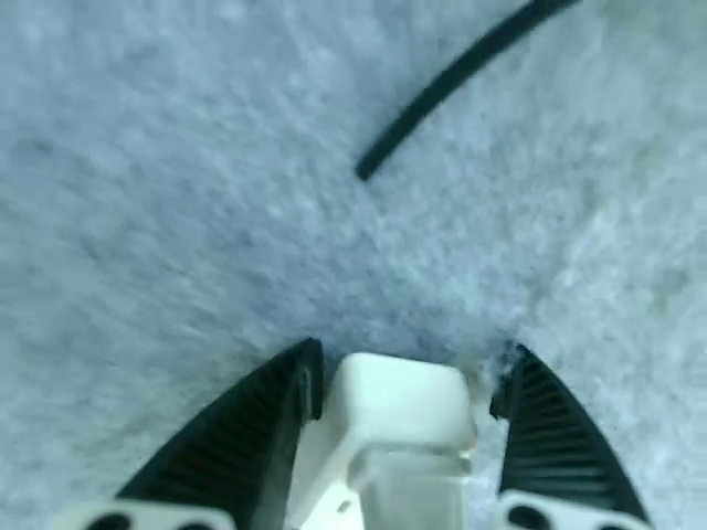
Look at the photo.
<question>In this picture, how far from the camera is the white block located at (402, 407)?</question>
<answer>about 11.0 cm</answer>
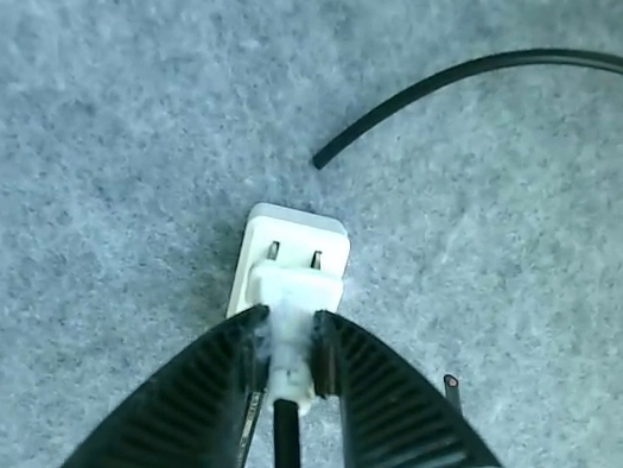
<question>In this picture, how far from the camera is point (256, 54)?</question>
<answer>about 12.4 cm</answer>
